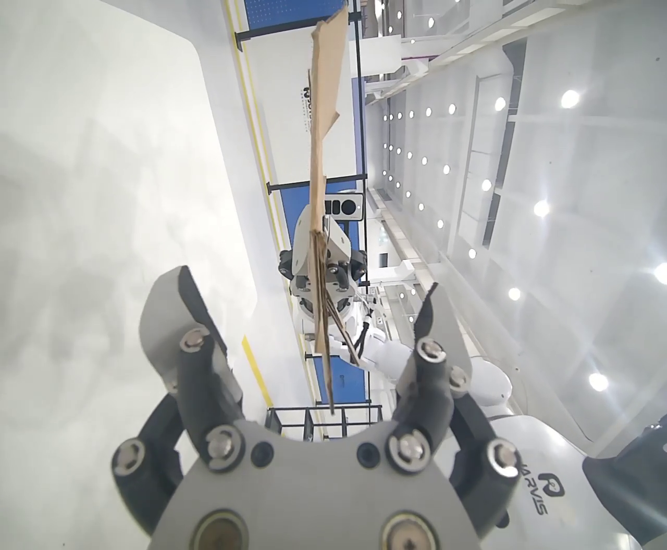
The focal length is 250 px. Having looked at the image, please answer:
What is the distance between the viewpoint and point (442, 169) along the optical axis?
5515 mm

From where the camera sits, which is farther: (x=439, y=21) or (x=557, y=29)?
(x=439, y=21)

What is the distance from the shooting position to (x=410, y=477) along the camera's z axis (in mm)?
52

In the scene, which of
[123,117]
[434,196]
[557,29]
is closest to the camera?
[123,117]

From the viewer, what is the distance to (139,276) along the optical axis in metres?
0.30

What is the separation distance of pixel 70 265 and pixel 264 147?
299.5 centimetres

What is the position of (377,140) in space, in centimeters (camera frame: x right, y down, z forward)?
(156.6, -372.1, 658.5)

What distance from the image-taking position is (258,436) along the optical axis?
0.06 m

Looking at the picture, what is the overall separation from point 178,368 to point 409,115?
302.89 inches

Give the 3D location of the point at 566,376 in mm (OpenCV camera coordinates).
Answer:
(3511, 1366, 3281)

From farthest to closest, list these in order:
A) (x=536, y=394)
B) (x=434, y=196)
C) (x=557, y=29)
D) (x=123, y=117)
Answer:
(x=434, y=196)
(x=536, y=394)
(x=557, y=29)
(x=123, y=117)

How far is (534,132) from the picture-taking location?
3283mm

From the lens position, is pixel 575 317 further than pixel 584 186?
Yes

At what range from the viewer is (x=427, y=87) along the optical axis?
541.5 centimetres

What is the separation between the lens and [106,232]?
0.839 feet

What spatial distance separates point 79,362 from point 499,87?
5.67 m

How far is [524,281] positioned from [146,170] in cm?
498.5

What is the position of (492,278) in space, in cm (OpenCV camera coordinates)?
(323.9, -2.5, 455.4)

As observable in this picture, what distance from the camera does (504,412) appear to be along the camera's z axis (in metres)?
0.47

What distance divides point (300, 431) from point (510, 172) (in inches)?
191.86

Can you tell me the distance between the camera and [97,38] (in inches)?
9.15

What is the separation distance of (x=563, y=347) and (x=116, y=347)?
4.86m

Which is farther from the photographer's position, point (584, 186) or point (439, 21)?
point (439, 21)
